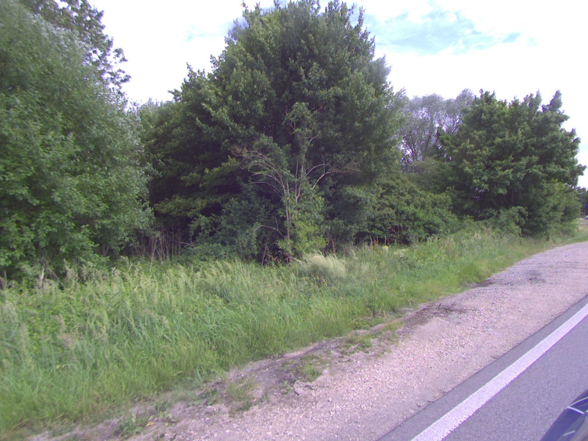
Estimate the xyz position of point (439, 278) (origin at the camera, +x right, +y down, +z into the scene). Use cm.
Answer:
(357, 138, 973)

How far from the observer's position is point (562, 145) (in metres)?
24.4

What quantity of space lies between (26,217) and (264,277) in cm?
475

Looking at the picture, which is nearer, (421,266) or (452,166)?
(421,266)

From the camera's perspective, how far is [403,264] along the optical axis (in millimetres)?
11423

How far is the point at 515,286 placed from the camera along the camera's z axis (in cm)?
950

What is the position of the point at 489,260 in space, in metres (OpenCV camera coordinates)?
(6.87, 1.36, 14.03)

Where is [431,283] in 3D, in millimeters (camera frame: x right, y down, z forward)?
(3114, 1365, 8971)

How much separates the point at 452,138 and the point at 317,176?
25193mm

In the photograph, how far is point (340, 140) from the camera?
42.5 ft

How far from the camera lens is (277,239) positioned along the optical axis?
11.3m

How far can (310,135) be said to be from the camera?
1200 centimetres

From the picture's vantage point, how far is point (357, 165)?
1391 cm

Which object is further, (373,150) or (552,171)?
(552,171)

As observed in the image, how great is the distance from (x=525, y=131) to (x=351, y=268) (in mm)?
20449

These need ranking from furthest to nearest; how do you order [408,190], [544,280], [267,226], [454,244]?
[408,190] > [454,244] > [267,226] > [544,280]

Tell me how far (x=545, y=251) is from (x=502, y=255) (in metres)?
5.84

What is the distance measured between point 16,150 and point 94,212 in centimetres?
182

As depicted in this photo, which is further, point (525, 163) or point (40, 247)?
point (525, 163)

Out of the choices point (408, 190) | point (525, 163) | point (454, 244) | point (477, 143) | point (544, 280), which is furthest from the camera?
point (477, 143)

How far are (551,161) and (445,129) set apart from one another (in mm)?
12056

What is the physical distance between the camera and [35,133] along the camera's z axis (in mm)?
7553

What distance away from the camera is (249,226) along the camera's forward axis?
12355mm
